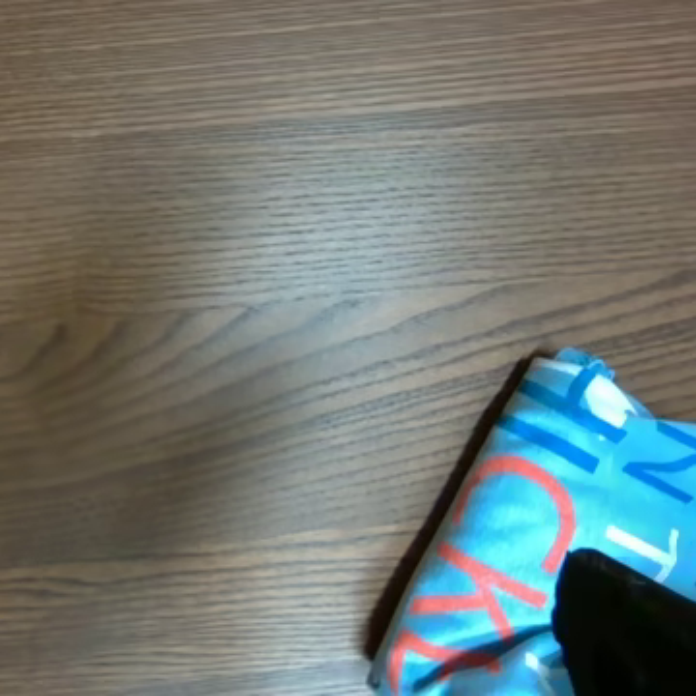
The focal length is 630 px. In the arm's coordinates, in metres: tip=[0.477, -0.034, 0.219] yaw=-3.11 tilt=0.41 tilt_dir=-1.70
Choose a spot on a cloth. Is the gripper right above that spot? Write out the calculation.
Cloth: pixel (609, 480)
Going straight down, the gripper lands at: (227, 394)
Error right in the picture ≈ 0.178 m
Error up in the picture ≈ -0.036 m
Picture right, in the arm's axes = (cos(yaw), sin(yaw)) = (cos(-3.11), sin(-3.11)) = (-1.000, -0.032)
Picture up, in the arm's axes = (-sin(yaw), cos(yaw)) = (0.032, -1.000)
Move = error right × picture right + error up × picture up = 0.178 × (-1.000, -0.032) + (-0.036) × (0.032, -1.000) = (-0.179, 0.030) m
Goal = tip + move = (0.477, -0.034) + (-0.179, 0.030) = (0.298, -0.004) m
Length of the move = √((-0.179)² + 0.030²) = 0.181 m
Lined up (within 0.02 m)? 0.181 ≥ 0.02, so no
